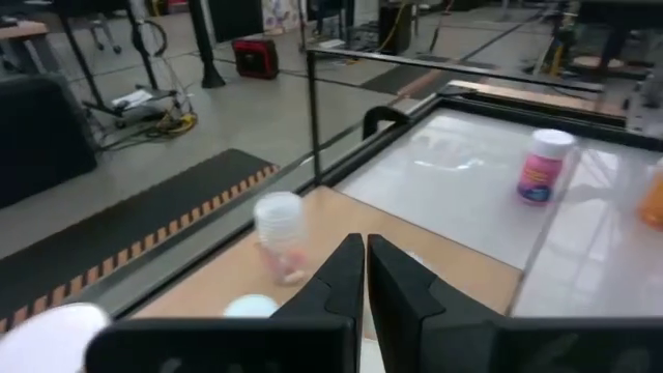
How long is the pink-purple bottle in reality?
About 8.2 cm.
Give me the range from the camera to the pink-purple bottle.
About 34.1 cm.
